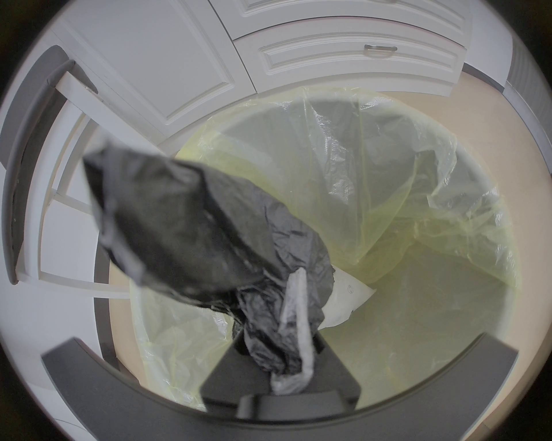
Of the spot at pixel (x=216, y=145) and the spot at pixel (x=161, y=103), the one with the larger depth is the spot at pixel (x=161, y=103).
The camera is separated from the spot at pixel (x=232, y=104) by 0.413 m.
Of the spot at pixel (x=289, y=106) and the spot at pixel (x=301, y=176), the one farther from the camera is the spot at pixel (x=301, y=176).
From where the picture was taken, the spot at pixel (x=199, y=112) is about 0.413 m away.
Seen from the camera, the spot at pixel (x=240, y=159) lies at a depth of 0.103 m.
